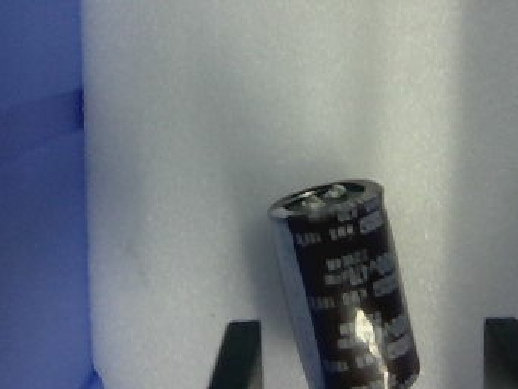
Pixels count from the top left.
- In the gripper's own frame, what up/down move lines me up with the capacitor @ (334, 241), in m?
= up: 0.022
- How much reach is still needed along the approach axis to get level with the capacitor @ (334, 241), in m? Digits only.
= 0.015
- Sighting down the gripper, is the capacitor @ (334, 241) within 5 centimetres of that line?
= yes
